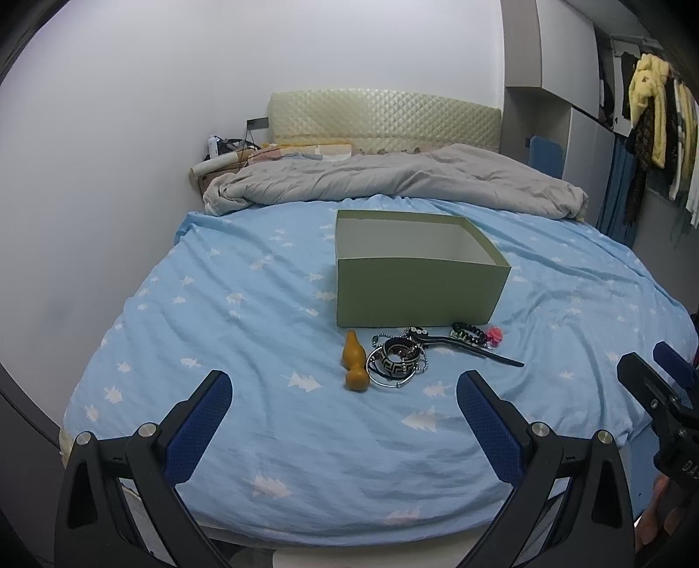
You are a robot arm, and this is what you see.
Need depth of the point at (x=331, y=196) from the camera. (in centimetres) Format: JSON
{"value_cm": 83.4}
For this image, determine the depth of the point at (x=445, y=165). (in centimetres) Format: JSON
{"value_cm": 121.1}
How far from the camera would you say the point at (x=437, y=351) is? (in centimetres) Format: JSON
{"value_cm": 34.0}
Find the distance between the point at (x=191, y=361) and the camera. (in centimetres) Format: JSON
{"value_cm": 31.8}
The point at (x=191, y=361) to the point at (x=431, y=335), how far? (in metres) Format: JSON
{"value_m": 0.337}
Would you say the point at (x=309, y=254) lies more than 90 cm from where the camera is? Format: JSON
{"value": false}
